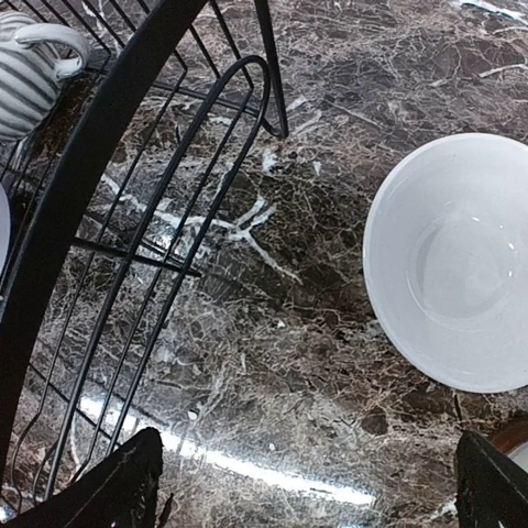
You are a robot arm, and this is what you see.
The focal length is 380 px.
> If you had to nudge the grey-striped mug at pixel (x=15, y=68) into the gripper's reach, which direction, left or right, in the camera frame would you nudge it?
right
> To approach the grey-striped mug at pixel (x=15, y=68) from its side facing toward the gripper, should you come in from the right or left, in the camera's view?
right
